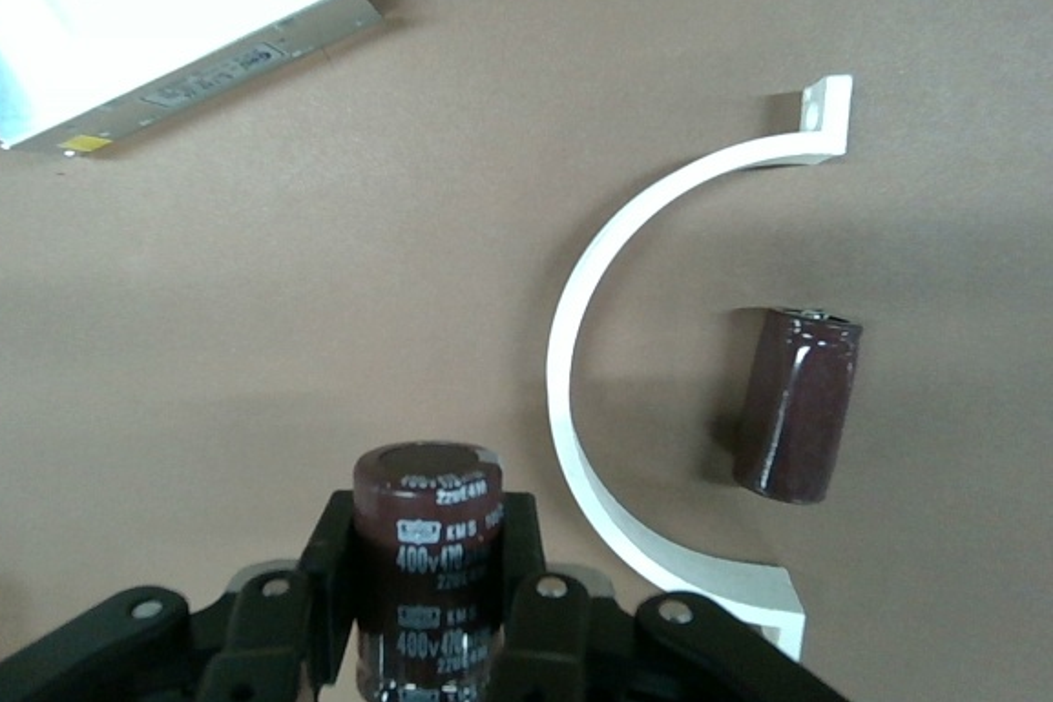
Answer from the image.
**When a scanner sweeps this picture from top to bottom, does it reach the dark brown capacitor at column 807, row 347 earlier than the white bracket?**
Yes.

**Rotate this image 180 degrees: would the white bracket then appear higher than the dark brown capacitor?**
Yes.

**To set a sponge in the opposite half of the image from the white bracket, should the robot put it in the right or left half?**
Left.

